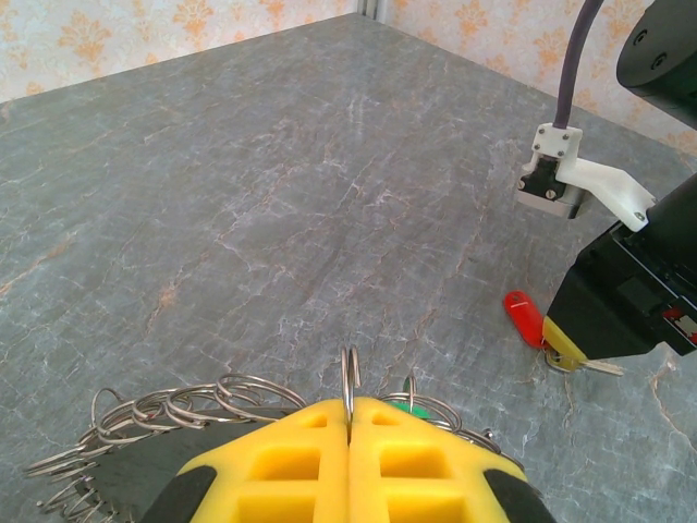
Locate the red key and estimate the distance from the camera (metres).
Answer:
(523, 317), 0.309 metres

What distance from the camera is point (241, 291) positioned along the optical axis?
31.2 centimetres

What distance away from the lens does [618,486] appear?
0.242 meters

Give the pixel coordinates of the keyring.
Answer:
[196,399]

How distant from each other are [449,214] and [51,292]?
12.67 inches

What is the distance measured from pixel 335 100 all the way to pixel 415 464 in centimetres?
50.3

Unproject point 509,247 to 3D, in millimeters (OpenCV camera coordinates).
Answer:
(143, -13, 369)

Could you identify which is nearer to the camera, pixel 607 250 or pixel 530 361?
pixel 607 250

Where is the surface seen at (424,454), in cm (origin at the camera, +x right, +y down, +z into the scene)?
(1.4, 3.2, 7.2)

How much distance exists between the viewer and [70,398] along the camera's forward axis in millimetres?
248

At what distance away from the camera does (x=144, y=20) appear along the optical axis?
53.0 centimetres

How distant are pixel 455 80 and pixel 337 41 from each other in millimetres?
192

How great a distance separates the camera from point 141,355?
27.0 centimetres

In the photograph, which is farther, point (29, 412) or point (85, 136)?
point (85, 136)

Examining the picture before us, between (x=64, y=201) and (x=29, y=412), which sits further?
(x=64, y=201)

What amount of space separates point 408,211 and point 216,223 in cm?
16.9

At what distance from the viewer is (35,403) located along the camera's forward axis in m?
0.244

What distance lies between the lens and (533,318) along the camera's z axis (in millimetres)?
307

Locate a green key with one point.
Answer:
(405, 408)

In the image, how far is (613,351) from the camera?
0.242 m
